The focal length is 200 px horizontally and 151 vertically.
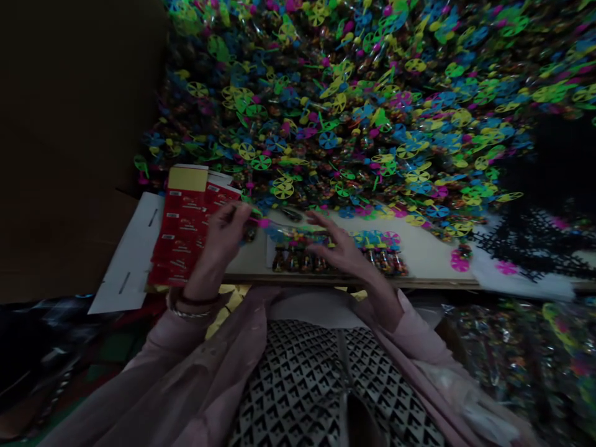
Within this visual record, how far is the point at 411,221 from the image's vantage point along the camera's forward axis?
0.513m

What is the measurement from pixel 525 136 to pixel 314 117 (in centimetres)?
57.3

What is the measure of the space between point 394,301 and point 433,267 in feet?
0.854

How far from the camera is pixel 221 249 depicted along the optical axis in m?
0.266

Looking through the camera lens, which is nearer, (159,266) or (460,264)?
(159,266)

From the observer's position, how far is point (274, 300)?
399mm

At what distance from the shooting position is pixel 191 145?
40.3 centimetres

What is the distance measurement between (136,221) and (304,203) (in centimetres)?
36.4

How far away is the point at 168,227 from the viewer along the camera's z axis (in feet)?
1.379

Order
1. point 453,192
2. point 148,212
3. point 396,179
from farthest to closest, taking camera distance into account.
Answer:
1. point 453,192
2. point 396,179
3. point 148,212

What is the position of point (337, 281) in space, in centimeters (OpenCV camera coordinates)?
(8.5, 17.0, 44.3)

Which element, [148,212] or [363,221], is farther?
[363,221]

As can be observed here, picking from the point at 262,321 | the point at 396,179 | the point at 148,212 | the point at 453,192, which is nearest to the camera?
the point at 262,321

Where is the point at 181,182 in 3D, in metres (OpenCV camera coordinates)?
(-0.255, -0.118, 0.410)

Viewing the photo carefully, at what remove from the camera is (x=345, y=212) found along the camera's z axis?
1.629 feet

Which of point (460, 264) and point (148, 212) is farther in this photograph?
point (460, 264)

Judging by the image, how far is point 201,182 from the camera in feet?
1.344

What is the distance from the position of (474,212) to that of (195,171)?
0.689 m

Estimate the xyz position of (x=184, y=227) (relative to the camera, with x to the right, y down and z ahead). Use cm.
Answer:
(-25.1, 1.2, 41.8)

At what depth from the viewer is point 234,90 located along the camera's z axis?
1.316ft

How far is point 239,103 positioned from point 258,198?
0.844ft

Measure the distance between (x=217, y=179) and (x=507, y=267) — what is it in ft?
2.478

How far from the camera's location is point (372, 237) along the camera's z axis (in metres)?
0.462
